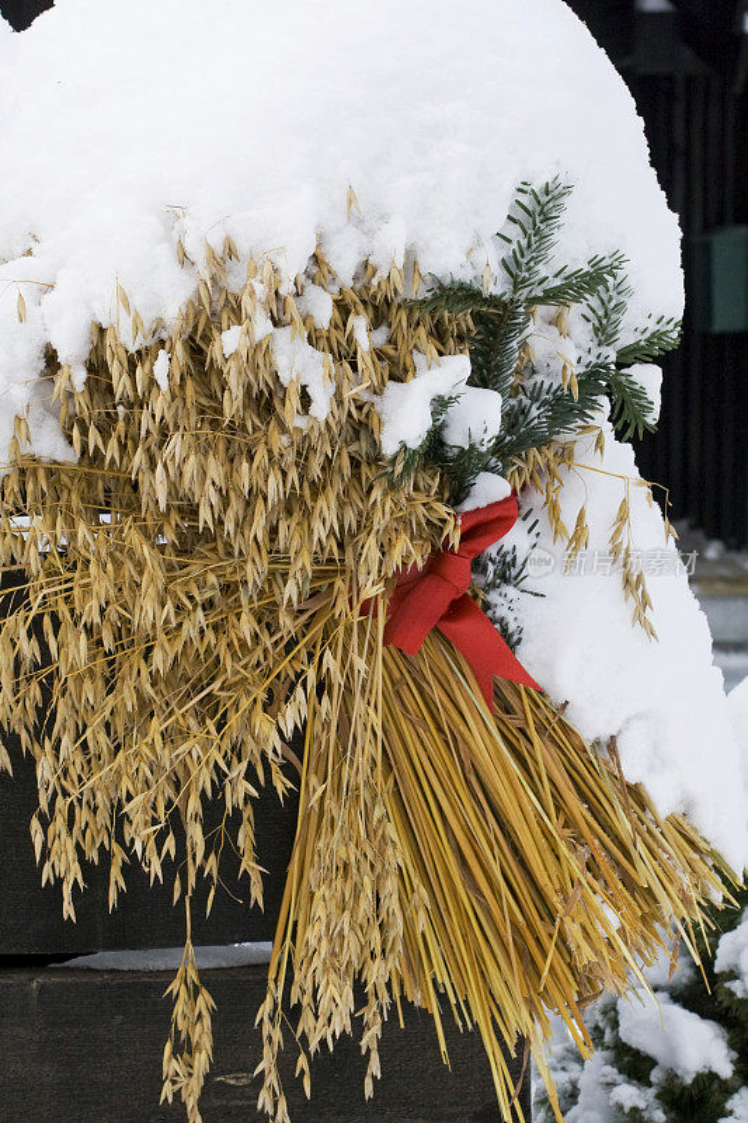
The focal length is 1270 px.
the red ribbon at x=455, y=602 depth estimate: 1023 mm
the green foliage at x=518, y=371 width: 188 mm
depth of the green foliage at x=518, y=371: 1001 mm
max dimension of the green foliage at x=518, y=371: 347 mm
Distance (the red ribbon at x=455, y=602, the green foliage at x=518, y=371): 190 mm
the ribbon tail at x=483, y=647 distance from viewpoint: 992 mm
